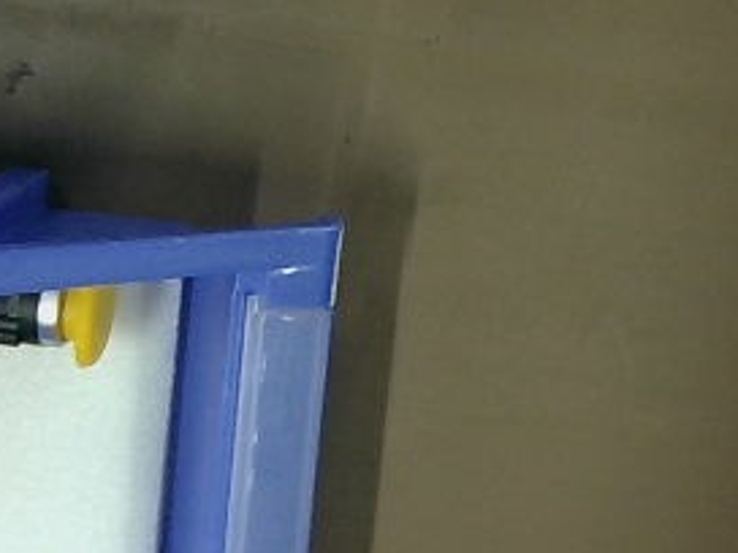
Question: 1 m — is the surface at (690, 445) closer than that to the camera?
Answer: yes

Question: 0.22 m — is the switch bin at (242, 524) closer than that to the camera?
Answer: no

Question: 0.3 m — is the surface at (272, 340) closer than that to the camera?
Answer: no

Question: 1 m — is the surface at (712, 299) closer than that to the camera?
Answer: yes

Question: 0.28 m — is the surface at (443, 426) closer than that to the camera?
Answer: no

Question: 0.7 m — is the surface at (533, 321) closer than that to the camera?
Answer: yes

